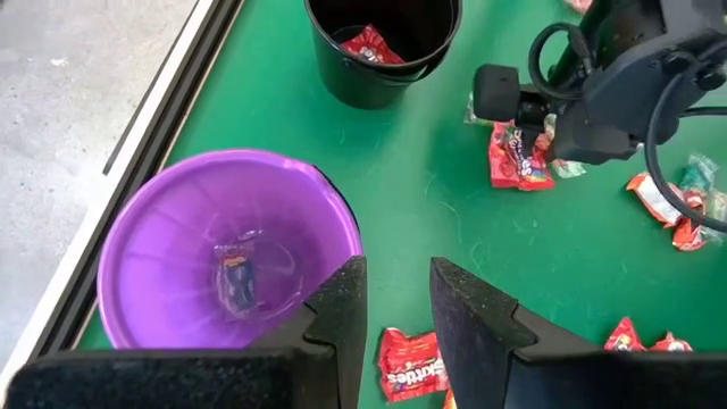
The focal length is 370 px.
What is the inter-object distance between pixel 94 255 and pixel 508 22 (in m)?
0.547

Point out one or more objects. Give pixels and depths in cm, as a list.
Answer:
- purple cup (170,227): 28.0 cm

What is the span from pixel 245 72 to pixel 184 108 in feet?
0.257

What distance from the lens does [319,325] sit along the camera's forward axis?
64 mm

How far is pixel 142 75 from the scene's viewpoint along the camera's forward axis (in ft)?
4.044

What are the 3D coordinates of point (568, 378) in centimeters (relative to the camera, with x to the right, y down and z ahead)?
(2.5, 2.1, 4.6)

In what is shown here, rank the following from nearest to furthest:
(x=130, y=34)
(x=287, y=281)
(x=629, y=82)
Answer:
(x=629, y=82) → (x=287, y=281) → (x=130, y=34)

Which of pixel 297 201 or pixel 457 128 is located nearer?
pixel 297 201

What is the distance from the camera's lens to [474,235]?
1.360 feet

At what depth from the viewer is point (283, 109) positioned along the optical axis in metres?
0.411

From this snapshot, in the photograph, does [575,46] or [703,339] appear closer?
[575,46]

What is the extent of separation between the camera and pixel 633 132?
25.7 cm

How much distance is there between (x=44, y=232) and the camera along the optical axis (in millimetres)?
1095

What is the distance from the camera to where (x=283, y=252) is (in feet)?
1.192

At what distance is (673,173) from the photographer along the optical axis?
0.474 metres

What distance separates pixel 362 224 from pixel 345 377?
333 millimetres

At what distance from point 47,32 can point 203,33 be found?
1.277m

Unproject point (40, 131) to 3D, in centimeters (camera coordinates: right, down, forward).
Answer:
(-103.4, -24.3, 115.3)
